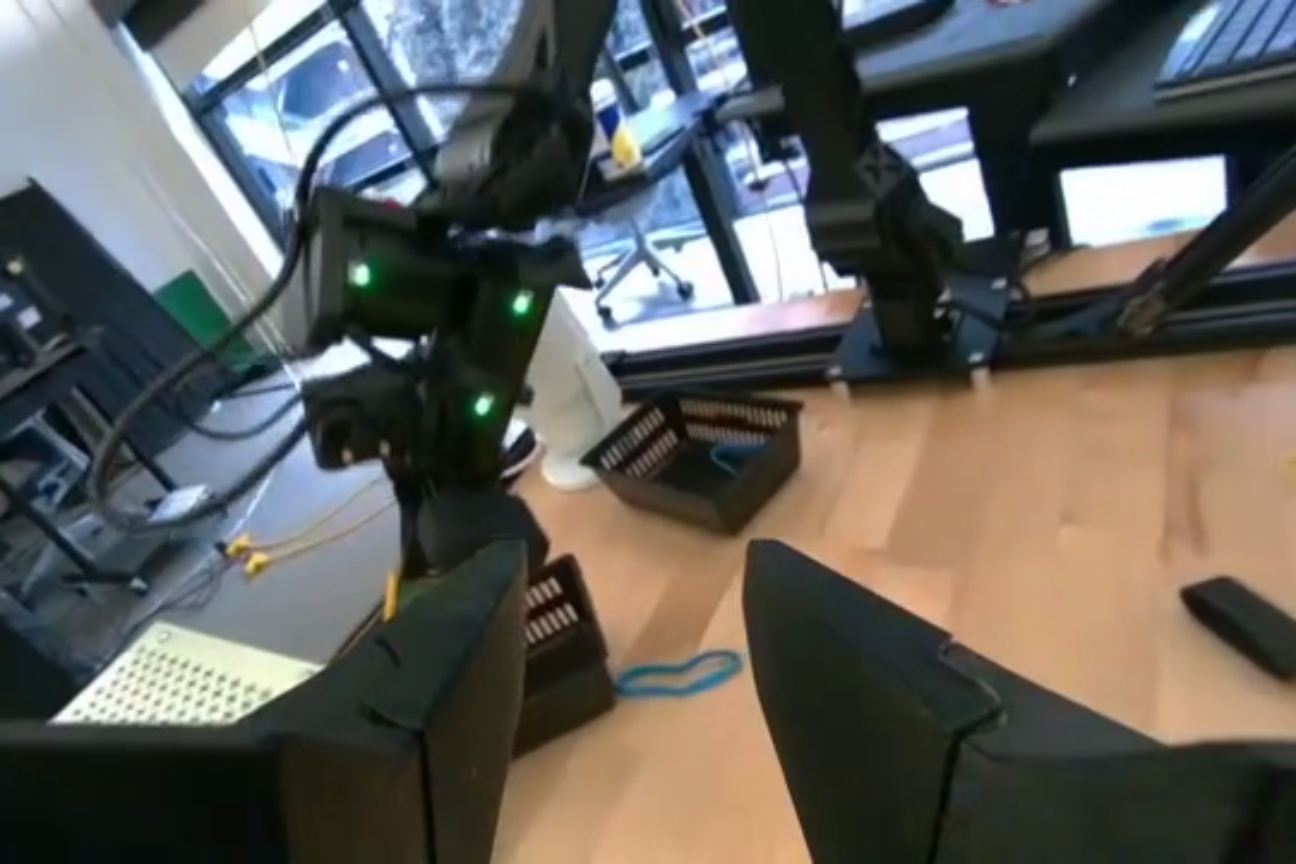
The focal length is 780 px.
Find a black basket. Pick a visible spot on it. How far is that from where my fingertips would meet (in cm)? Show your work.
Where the fingertips would meet: at (633, 575), depth ≈ 11.0 cm
Black basket: at (694, 459), depth ≈ 66.7 cm
Forward = object depth - fingertip depth = 66.7 - 11.0 = 55.7 cm
Right of the fingertips ≈ 10.4 cm
Down from the fingertips ≈ -0.2 cm
Distance = √(forward² + right² + down²) = √(55.7² + 10.4² + (-0.2)²) = 56.7 cm
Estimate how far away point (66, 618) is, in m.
3.388
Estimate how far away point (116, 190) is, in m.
4.403
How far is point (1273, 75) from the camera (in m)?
0.597
